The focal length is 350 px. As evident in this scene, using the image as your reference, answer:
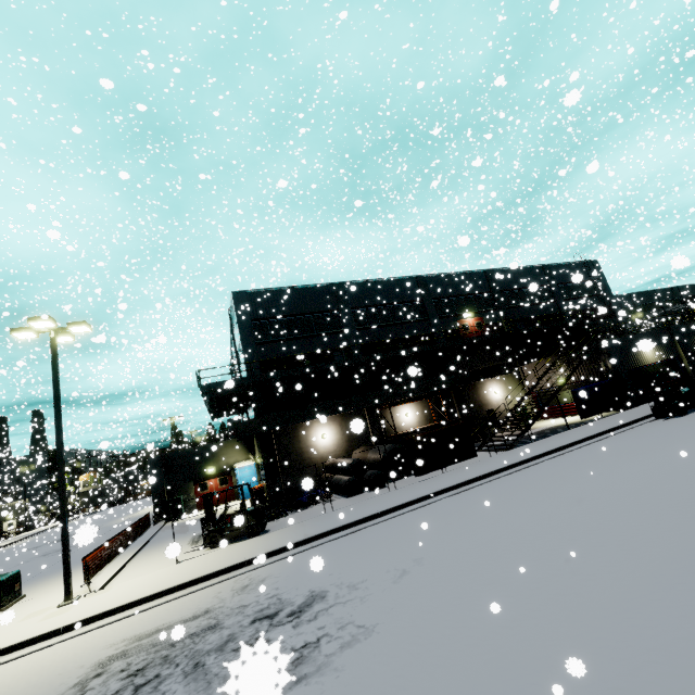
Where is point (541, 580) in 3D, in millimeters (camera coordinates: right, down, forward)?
(3652, 4388, 6547)

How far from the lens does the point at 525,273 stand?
119ft

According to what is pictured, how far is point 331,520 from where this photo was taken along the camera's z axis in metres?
13.8

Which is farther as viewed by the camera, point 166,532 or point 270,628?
point 166,532

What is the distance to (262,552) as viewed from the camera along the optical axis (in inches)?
466

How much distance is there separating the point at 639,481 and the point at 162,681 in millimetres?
12935

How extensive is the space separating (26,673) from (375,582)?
8.33 meters

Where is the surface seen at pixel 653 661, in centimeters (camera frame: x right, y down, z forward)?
(372, 382, 423)

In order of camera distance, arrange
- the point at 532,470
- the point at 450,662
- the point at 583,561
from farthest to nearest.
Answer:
the point at 532,470, the point at 583,561, the point at 450,662

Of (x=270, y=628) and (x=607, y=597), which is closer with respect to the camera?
(x=607, y=597)

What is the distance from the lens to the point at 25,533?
168 ft

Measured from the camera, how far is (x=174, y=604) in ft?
32.8

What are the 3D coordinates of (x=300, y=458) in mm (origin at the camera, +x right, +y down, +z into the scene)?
(-3256, 7672, 23953)

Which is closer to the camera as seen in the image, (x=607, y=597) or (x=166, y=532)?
(x=607, y=597)

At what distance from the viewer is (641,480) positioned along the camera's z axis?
10.4 meters

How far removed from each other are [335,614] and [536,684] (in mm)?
4126

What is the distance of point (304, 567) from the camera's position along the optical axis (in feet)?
33.7

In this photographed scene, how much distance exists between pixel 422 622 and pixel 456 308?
28798 millimetres

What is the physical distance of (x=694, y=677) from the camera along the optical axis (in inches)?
154

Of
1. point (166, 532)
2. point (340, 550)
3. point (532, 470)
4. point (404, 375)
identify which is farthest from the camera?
point (404, 375)

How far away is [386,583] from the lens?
26.2ft

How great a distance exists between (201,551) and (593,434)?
19542mm

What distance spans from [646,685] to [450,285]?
30975 mm
